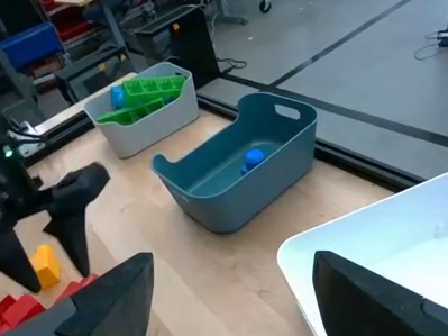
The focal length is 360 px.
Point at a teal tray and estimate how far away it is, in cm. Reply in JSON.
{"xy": [238, 162], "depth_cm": 54.8}
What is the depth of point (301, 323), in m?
0.340
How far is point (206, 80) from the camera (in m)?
2.928
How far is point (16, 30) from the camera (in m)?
3.569
